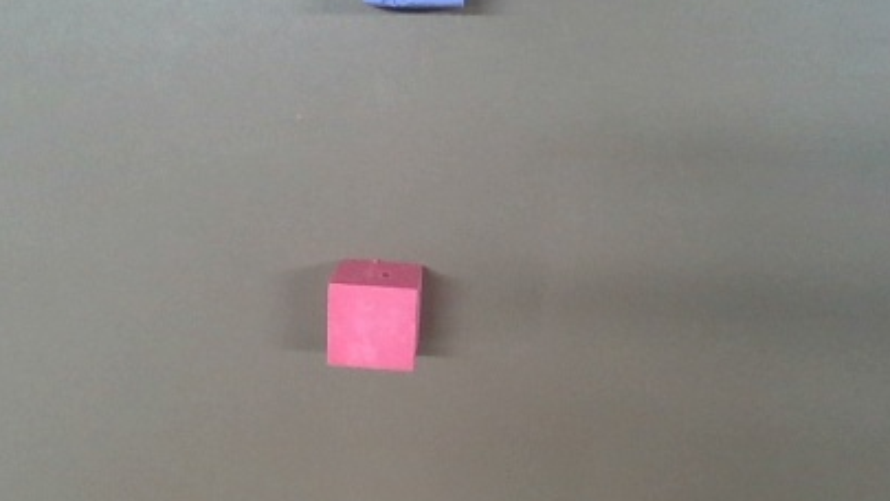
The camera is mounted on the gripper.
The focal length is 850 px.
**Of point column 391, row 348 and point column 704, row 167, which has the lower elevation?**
point column 704, row 167

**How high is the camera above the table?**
23.6 inches

